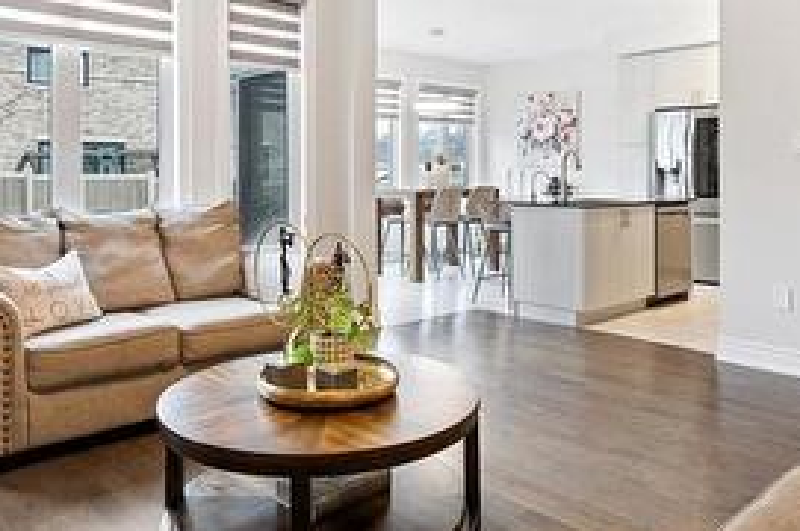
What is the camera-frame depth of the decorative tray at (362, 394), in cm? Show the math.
Opposite edges: (257, 390), (399, 378)
Physical span across the line of sight: about 38.8 cm
Span in the image = sqrt((399 - 257)^2 + (390 - 378)^2) = 143 px
Focal length: about 700 px
Depth = focal length * physical span / span in the image = 700 * 38.8 / 143 = 189.9 cm
